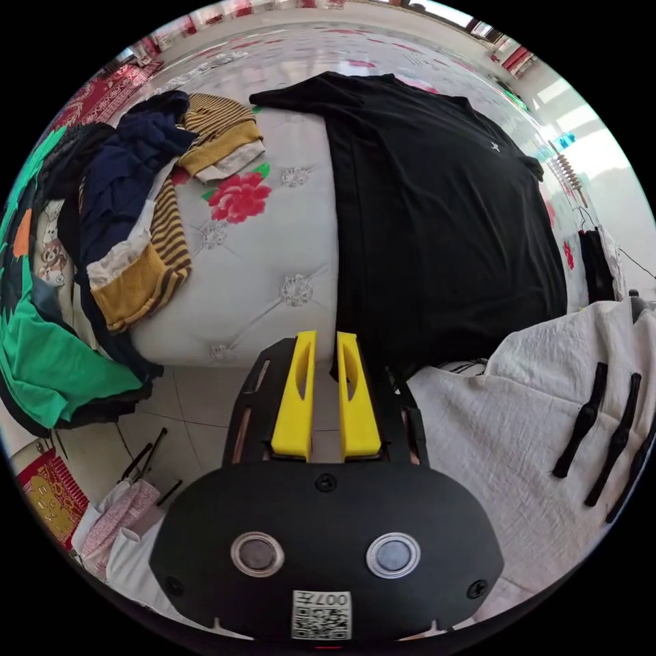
Next, the distance between the surface at x=346, y=198 and the surface at x=341, y=313. Use meters. Digits only.
0.142
What's the depth of the surface at x=167, y=352 in this frame? Use meters. Digits only.
0.211
How far do you reckon the surface at x=413, y=212 is from the surface at x=167, y=352? Use meters. Digits only.
0.382
